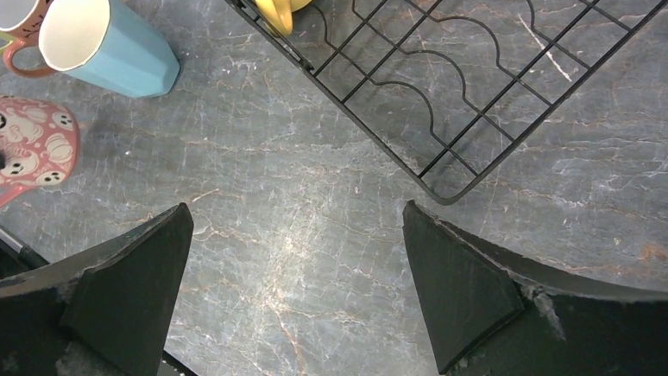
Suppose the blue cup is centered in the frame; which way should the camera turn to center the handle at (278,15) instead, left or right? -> right
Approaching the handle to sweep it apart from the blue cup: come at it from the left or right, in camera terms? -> left
